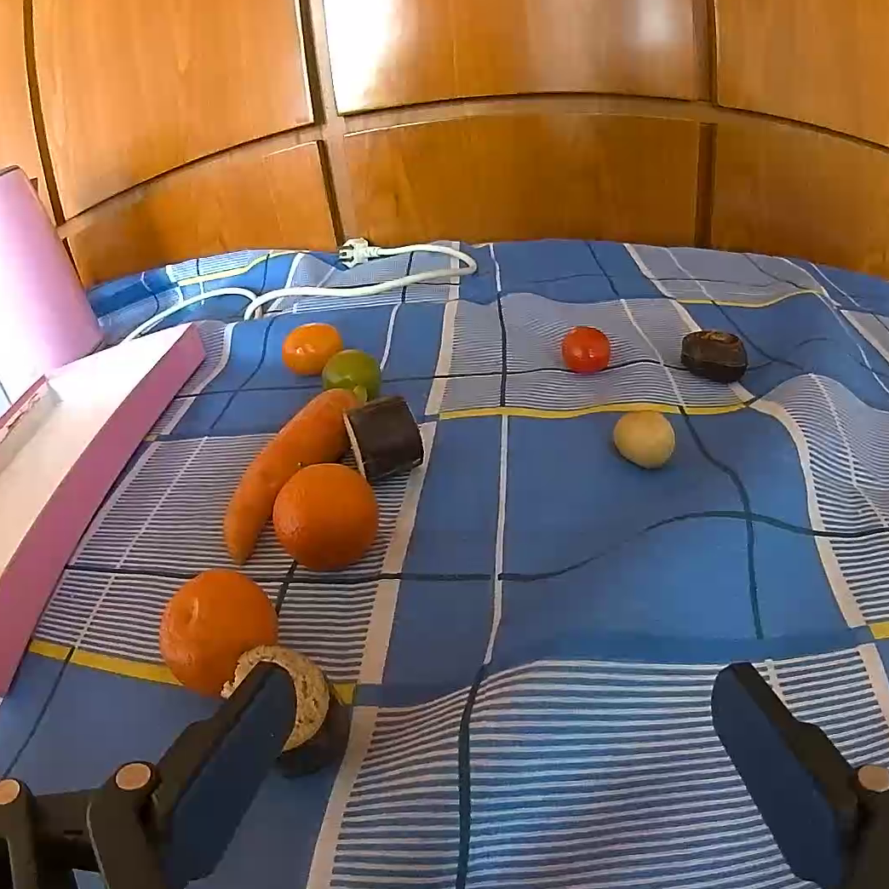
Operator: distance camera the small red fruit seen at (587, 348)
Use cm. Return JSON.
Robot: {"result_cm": 28.2}
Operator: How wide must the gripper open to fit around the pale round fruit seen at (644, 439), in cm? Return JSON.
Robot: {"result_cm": 2.8}
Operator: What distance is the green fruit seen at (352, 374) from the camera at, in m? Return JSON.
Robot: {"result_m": 0.266}
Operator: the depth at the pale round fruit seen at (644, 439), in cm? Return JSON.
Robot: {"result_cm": 21.5}
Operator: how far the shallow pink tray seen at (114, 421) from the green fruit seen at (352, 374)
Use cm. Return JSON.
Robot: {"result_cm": 14.4}
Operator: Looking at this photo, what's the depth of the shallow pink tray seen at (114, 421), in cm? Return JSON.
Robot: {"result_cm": 23.3}
